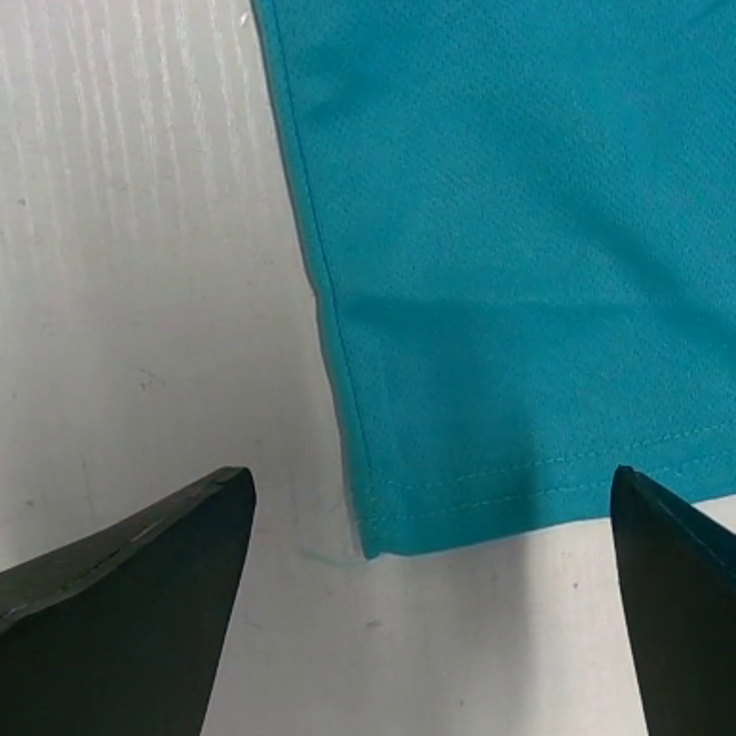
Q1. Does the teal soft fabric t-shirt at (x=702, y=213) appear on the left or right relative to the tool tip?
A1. Right.

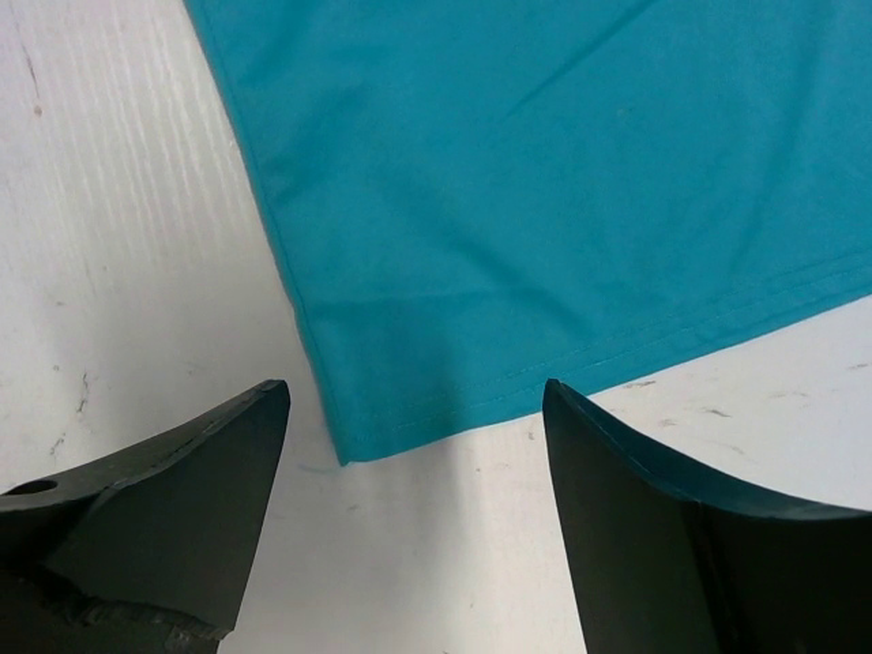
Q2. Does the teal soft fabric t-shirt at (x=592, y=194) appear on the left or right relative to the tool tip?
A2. Right.

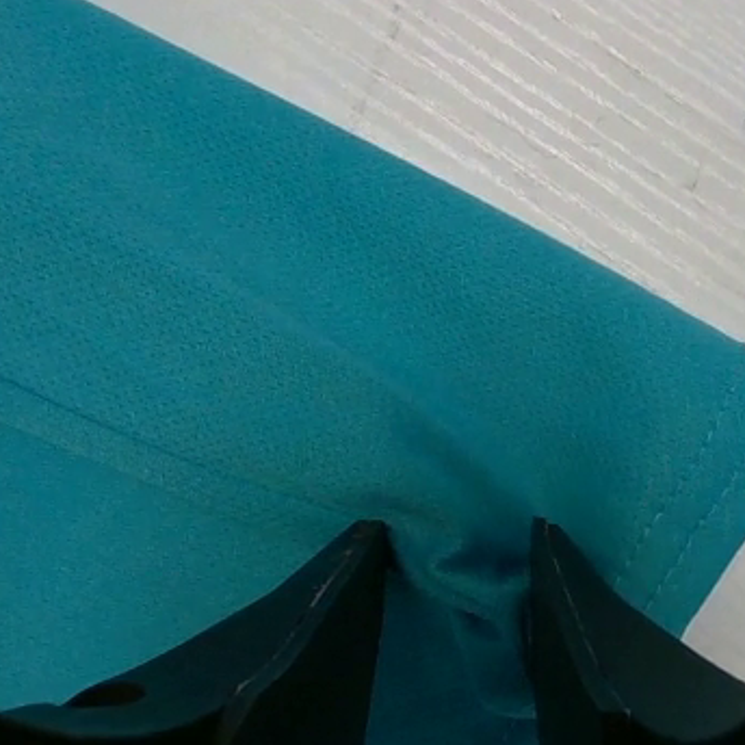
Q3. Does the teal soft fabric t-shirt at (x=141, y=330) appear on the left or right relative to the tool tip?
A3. Left.

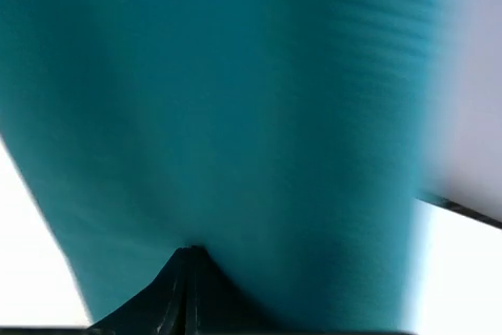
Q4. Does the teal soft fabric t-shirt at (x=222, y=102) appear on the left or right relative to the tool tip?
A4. Right.

